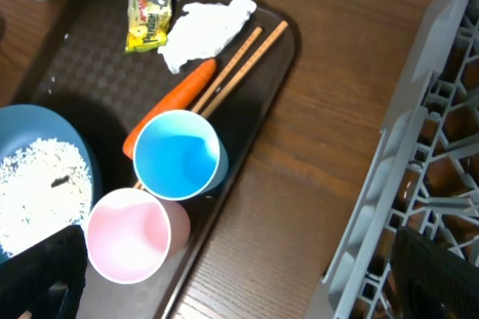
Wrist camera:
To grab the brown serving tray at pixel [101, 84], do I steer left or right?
Left.
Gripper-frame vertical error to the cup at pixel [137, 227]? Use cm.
Down by 12.7cm.
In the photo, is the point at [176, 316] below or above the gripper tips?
Below.
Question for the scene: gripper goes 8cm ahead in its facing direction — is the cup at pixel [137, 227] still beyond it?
Yes.
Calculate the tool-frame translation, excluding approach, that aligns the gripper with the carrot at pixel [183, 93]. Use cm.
Left by 6.6cm, then down by 4.0cm.
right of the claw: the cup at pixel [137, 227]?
No.
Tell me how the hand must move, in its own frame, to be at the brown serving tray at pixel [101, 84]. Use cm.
Left by 17.4cm, then down by 4.3cm, then forward by 31.8cm.
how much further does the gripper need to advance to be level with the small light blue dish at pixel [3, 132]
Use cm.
27.8cm.
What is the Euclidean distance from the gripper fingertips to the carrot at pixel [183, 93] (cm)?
28.1cm.
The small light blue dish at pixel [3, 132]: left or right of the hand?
Left.
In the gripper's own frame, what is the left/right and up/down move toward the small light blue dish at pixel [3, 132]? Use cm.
Left by 28.3cm, then down by 9.0cm.
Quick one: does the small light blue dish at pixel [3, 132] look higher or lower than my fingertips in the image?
Higher.
